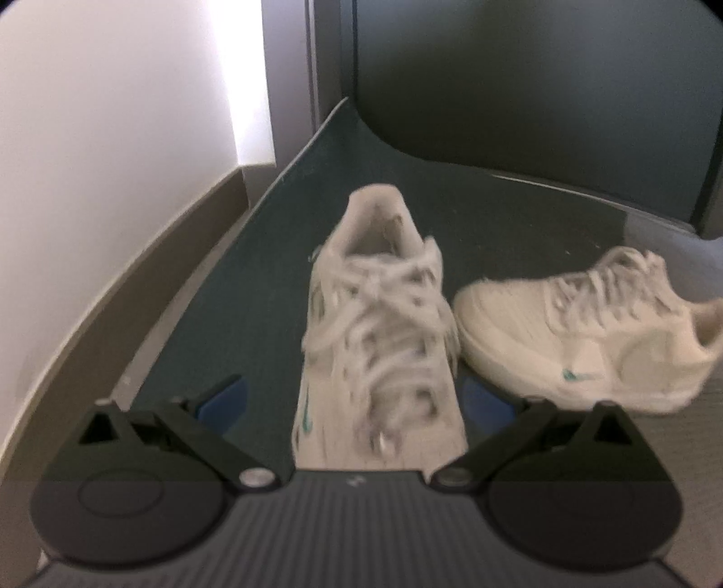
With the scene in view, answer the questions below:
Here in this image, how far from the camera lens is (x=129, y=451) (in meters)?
0.061

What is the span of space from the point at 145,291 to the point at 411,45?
0.564 m

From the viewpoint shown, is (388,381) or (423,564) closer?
(423,564)

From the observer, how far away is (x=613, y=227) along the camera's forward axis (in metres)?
0.447

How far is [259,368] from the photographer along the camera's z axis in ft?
0.870

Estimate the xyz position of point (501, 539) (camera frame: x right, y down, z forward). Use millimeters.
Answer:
(25, 42, 45)

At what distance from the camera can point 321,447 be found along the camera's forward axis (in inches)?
6.17

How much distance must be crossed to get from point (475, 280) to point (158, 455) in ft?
1.097

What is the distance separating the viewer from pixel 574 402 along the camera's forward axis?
8.64 inches

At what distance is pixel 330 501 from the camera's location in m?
0.057

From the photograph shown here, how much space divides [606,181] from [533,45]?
31.5 cm

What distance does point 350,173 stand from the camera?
0.459 metres

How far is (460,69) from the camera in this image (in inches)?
18.74

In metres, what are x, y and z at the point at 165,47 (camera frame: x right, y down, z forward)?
(-0.211, -0.275, 0.239)

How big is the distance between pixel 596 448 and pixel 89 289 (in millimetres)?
350

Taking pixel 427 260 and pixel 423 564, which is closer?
pixel 423 564

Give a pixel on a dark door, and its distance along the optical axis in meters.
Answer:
(519, 82), 0.463 meters

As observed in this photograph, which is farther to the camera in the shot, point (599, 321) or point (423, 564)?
point (599, 321)

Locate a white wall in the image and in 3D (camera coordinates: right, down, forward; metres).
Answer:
(112,135), at (-0.229, -0.153, 0.221)
